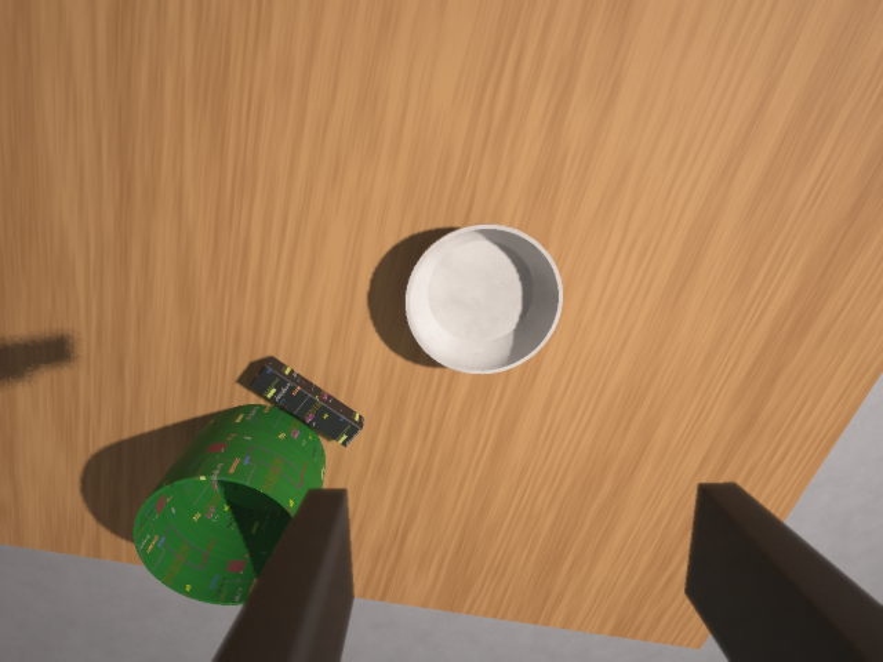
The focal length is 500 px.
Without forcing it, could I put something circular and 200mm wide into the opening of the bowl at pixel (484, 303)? nope
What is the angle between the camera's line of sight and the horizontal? around 68°
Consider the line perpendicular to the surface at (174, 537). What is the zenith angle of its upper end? around 89°
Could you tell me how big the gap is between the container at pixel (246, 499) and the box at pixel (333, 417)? around 9mm
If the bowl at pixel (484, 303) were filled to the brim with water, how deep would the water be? around 21mm
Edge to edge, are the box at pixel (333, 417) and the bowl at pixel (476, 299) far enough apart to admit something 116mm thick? nope
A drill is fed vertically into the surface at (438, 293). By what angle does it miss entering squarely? around 0°
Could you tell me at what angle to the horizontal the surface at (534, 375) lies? around 0°
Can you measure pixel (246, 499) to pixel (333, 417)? around 112mm
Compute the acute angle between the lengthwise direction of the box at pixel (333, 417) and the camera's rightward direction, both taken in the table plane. around 40°
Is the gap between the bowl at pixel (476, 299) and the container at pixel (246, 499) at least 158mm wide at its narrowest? nope
